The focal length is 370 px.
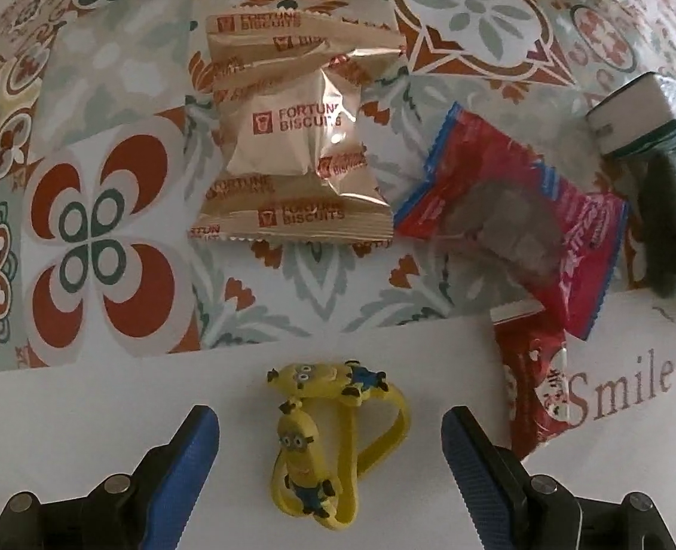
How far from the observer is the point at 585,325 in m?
0.107

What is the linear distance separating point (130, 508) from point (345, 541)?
9.8 centimetres

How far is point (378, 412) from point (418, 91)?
0.417ft

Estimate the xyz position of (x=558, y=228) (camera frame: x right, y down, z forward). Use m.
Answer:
(0.071, -0.017, 0.103)

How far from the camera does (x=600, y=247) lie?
0.107 metres

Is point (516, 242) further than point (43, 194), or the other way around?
point (43, 194)

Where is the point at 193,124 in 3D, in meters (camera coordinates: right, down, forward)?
(-0.058, -0.062, 0.133)

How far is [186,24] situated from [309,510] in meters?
0.212

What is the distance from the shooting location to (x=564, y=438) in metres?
0.126

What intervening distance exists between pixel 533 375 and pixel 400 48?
0.121m

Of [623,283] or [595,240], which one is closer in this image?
[595,240]

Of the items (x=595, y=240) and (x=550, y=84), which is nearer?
(x=595, y=240)

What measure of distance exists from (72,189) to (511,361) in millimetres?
193

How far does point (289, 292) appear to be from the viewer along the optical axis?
0.421 ft

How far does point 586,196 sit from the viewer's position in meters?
0.102

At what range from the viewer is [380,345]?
0.418 feet

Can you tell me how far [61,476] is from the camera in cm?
11.9

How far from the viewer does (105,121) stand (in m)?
0.133

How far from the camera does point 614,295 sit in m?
0.132

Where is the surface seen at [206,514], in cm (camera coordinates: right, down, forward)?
(-5.4, 9.7, 12.0)

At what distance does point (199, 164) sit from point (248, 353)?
75 millimetres
